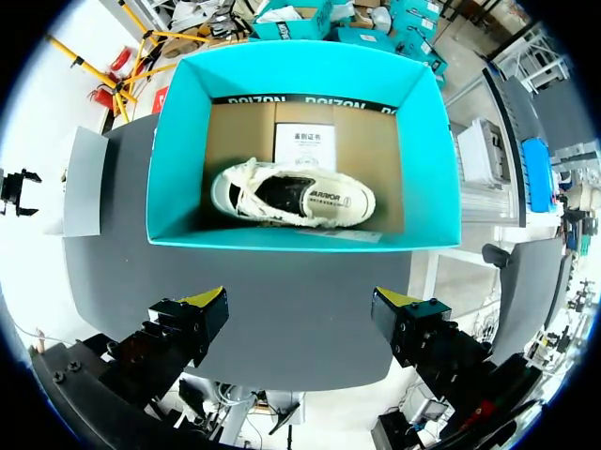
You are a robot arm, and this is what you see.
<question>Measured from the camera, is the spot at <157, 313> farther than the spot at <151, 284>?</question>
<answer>No.</answer>
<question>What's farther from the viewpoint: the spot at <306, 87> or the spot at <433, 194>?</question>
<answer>The spot at <306, 87>.</answer>
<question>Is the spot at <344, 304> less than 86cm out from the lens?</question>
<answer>Yes.</answer>
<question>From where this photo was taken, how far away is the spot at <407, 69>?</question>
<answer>21.5cm.</answer>
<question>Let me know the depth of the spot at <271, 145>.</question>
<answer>34.5cm.</answer>
